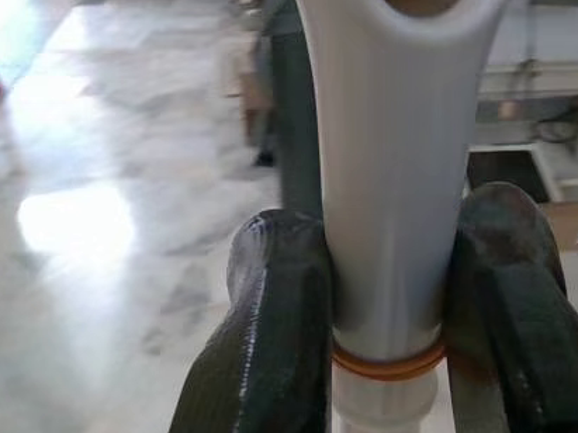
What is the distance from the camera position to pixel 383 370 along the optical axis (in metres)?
0.10

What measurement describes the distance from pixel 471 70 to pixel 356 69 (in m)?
0.01

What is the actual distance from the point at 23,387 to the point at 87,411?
0.13m

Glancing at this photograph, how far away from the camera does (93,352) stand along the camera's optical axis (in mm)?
1072

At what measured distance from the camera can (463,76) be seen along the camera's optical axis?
0.218 ft

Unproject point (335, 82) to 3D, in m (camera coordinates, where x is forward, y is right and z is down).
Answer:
(0.068, 0.006, -0.016)

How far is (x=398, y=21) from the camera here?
0.200 ft

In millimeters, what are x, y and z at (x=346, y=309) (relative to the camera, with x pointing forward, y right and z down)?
(92, 9, 15)

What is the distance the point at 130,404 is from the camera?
979mm

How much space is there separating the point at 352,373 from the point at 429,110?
0.167 feet

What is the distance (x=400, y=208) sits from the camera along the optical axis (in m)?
0.08

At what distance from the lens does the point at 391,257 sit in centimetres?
8.3

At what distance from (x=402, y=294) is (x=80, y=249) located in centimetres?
131.6

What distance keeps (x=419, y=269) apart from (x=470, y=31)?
3.7cm

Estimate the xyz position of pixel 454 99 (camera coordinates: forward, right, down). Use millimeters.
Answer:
(68, 20, -14)

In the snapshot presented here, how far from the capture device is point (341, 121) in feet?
0.23

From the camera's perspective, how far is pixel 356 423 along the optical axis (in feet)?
0.36
